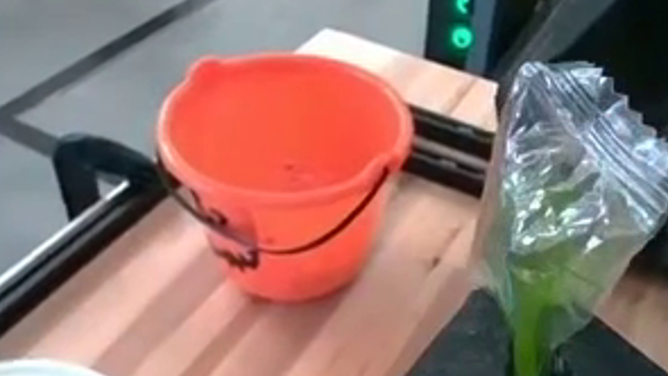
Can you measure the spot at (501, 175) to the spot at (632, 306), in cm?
It's about 50.5 centimeters.

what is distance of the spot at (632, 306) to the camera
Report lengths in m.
Around 0.546 meters.

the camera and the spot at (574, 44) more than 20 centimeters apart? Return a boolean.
false

